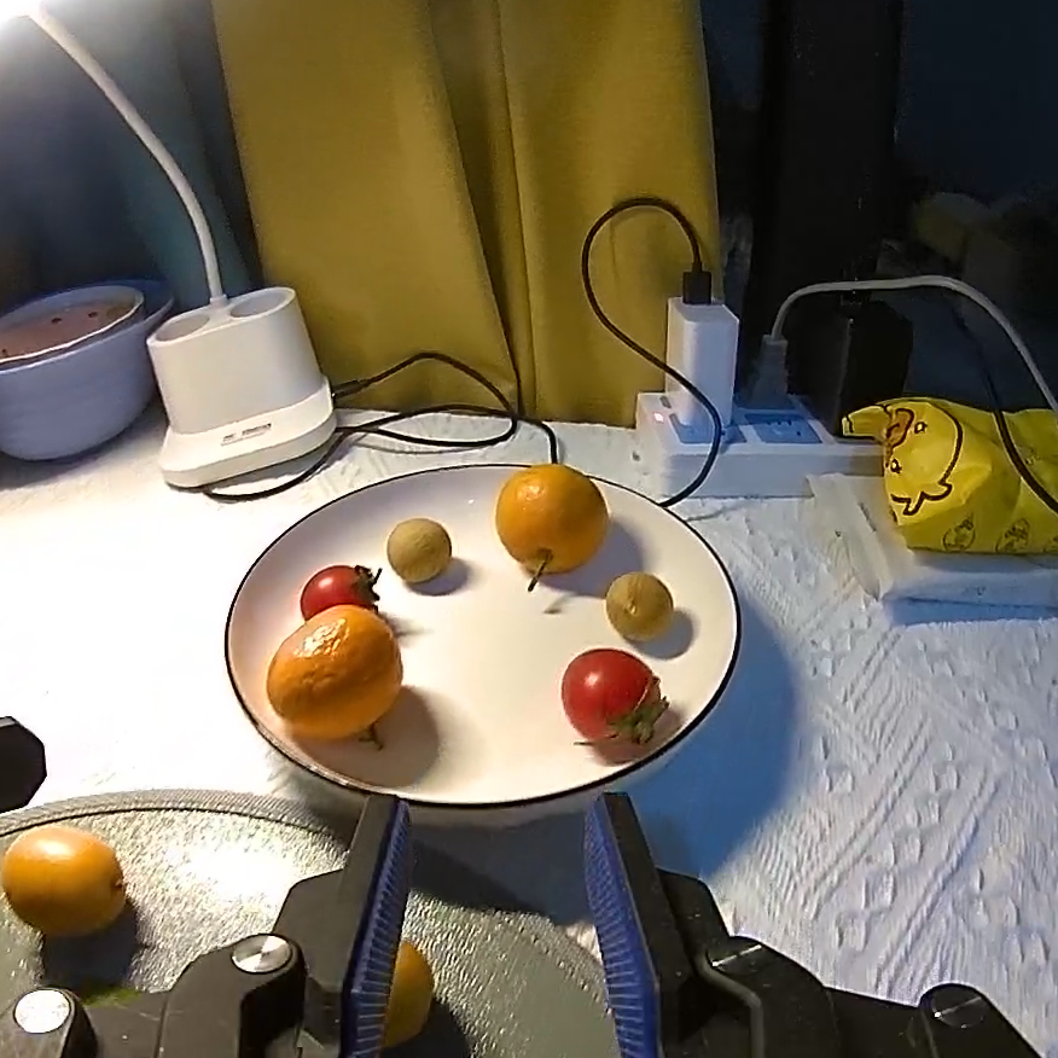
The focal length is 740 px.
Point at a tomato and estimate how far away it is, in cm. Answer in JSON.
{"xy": [611, 693], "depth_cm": 21.9}
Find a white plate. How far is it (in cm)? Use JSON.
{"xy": [477, 743], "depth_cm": 23.7}
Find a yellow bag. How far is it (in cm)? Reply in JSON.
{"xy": [953, 486], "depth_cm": 26.5}
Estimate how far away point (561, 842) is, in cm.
21.4
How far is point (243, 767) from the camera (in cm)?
23.8
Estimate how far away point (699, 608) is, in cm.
26.5
